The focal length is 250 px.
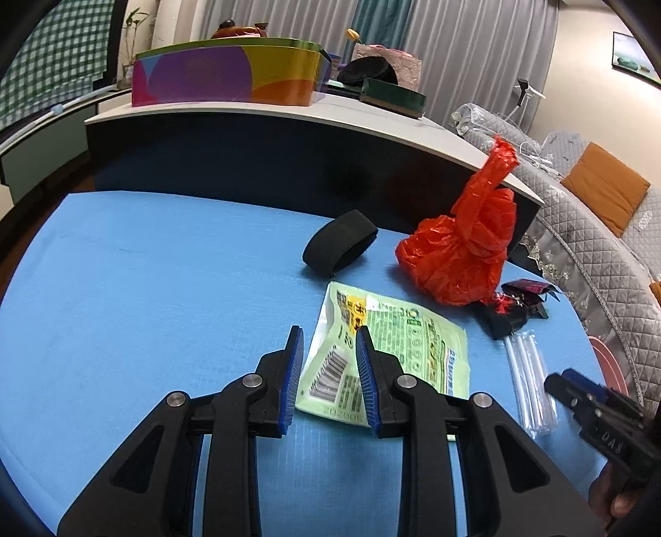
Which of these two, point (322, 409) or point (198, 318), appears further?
point (198, 318)

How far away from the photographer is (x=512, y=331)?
18.2 cm

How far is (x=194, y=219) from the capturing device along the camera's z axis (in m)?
0.215

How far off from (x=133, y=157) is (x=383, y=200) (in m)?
0.291

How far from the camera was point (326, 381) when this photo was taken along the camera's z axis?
0.126 metres

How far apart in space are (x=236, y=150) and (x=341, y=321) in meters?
0.183

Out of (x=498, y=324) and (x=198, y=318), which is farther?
(x=498, y=324)

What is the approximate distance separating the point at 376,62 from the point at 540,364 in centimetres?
69.2

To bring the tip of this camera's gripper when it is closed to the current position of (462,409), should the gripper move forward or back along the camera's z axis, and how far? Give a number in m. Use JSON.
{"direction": "back", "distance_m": 0.066}

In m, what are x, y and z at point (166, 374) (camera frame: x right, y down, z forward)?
(-0.094, 0.060, 0.114)

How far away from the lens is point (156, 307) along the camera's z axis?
5.63 inches

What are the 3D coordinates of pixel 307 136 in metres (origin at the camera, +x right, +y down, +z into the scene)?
(-0.021, -0.118, 0.203)

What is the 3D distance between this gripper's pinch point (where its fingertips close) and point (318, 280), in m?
0.069

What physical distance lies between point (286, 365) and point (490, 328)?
0.629 feet

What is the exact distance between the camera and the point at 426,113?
166.7 cm

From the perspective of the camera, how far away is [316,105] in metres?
0.252

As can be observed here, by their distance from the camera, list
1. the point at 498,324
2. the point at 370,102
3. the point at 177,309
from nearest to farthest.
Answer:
the point at 177,309, the point at 498,324, the point at 370,102

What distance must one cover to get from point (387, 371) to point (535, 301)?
0.234m

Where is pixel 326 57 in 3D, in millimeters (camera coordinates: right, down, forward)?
(-6, -278, 247)

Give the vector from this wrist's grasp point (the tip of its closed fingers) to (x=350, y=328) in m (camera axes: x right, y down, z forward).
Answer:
(0.012, 0.002, 0.025)

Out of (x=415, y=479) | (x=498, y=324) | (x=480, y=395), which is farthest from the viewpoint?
(x=498, y=324)

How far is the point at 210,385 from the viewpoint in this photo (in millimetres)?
119

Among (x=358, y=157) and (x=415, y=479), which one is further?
(x=358, y=157)

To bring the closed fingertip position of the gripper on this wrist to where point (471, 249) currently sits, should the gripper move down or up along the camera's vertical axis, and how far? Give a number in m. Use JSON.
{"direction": "up", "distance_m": 0.049}

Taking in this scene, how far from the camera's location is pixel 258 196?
24.4 centimetres

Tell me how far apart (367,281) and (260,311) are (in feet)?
0.291

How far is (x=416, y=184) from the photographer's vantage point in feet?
0.741
